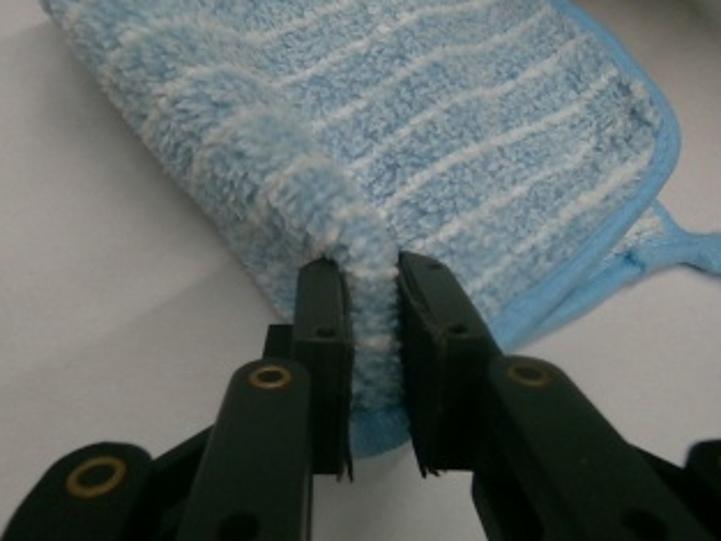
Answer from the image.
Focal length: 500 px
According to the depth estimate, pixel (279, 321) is 0.111 meters from the camera.
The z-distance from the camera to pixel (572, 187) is 0.131 meters.
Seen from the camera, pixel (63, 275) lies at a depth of 0.108 meters.
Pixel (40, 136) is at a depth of 0.119 meters.
